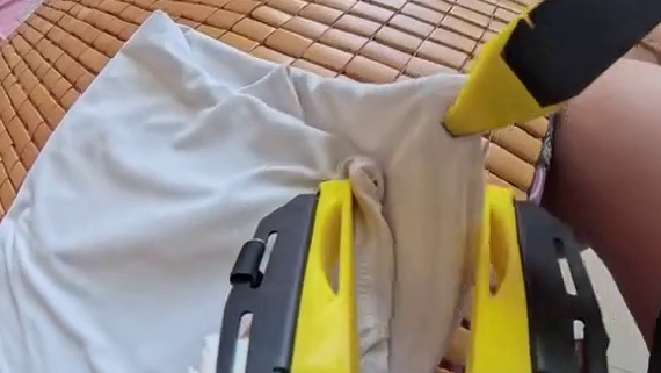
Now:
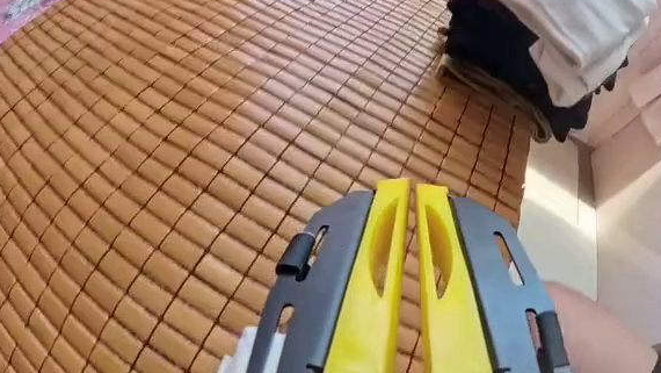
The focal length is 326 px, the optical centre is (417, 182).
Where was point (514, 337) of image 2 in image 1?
moved
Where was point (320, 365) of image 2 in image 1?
on the gripper
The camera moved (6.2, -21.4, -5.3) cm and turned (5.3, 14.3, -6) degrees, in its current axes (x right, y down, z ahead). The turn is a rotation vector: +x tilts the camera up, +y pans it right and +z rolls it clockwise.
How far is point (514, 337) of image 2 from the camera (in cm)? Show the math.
In image 1: it moved, so can't triangulate
Estimated depth ≈ 6.8 cm
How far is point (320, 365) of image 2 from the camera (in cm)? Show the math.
In image 1: it moves with the camera, so can't triangulate
Estimated depth ≈ 6.1 cm
